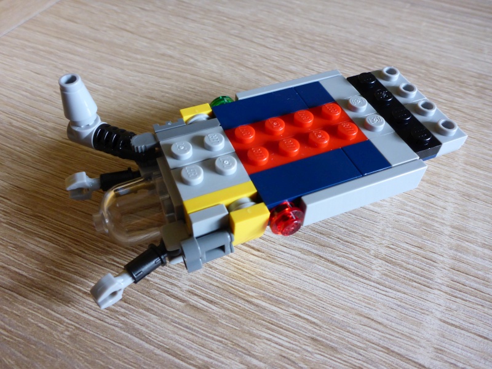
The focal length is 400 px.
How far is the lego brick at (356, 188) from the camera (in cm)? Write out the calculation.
Edge pixels: (304, 211), (425, 170)
Actual span: about 3.0 cm
Span in the image = sqrt((425 - 304)^2 + (211 - 170)^2) = 128 px
Distance = focal length * actual span / span in the image = 400 * 3.0 / 128 = 9.4 cm
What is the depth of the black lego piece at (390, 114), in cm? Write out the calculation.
Edge pixels: (357, 74), (435, 157)
Actual span: about 3.0 cm
Span in the image = sqrt((435 - 357)^2 + (157 - 74)^2) = 114 px
Distance = focal length * actual span / span in the image = 400 * 3.0 / 114 = 10.5 cm
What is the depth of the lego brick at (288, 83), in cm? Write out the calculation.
Edge pixels: (235, 97), (339, 72)
Actual span: about 3.1 cm
Span in the image = sqrt((339 - 235)^2 + (97 - 72)^2) = 107 px
Distance = focal length * actual span / span in the image = 400 * 3.1 / 107 = 11.6 cm
